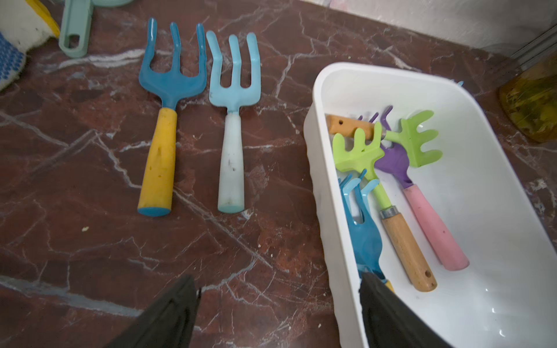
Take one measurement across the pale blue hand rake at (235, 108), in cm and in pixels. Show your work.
Physical size ≈ 20.4 cm
Opposite edges: (232, 34), (240, 211)
Size in the image = √((240 − 232)² + (211 − 34)²) = 177 px
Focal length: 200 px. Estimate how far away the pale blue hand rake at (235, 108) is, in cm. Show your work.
Depth = focal length × physical size ÷ size in the image = 200 × 20.4 ÷ 177 = 23.1 cm
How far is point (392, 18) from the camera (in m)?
0.437
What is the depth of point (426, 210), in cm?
24.6
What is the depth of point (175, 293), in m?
0.080
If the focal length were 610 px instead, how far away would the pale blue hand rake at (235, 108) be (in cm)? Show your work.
Depth = focal length × physical size ÷ size in the image = 610 × 20.4 ÷ 177 = 70.3 cm
